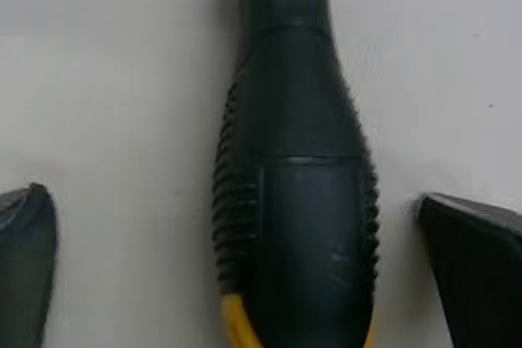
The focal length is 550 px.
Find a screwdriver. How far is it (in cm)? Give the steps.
Pixel: (293, 236)
Edges: (217, 148), (367, 148)
Apparent size = 367 - 217 = 150 px
Actual size: about 2.4 cm
Distance from the camera = focal length * actual size / apparent size = 550 * 2.4 / 150 = 8.8 cm
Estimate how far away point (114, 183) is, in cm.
10.2
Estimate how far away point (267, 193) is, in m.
0.083
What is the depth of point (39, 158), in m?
0.105
